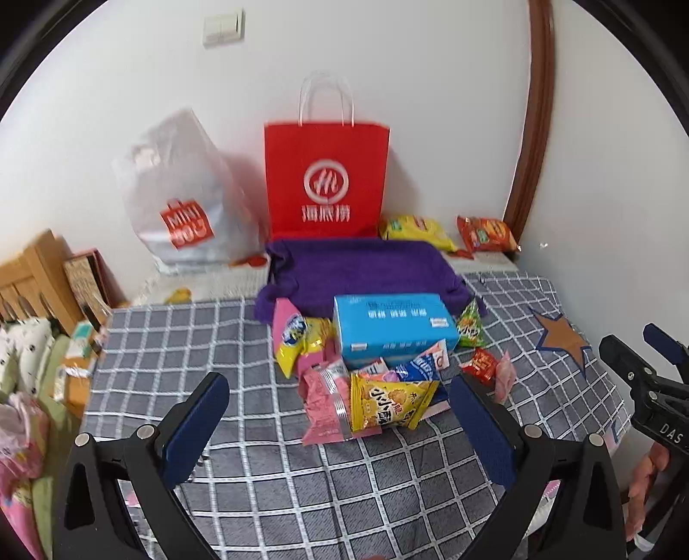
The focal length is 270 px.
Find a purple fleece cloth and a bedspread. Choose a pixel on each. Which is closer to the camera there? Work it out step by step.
Purple fleece cloth: pixel (309, 271), depth: about 49.7 cm
Bedspread: pixel (400, 493), depth: about 21.0 cm
Compare the depths: 21.0 < 49.7
Closer: bedspread
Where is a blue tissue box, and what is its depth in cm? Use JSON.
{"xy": [395, 327], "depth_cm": 31.5}
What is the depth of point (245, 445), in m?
0.237
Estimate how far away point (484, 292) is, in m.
0.469
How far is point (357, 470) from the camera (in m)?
0.226
